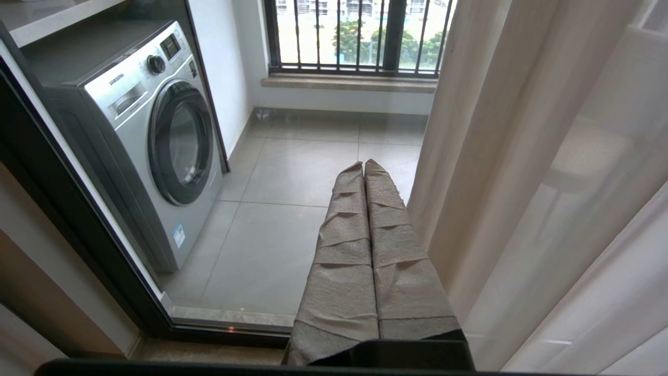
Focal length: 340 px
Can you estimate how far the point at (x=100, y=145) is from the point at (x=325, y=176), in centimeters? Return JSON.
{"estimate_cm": 97.9}
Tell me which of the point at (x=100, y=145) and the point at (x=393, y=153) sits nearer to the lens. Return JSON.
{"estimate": "point at (x=100, y=145)"}
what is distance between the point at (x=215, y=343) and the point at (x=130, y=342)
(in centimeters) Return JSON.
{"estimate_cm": 26.1}
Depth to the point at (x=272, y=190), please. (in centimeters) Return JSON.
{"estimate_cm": 163.5}
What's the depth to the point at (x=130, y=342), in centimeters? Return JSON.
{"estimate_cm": 107.4}
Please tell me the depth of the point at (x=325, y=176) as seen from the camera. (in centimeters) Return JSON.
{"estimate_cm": 169.9}
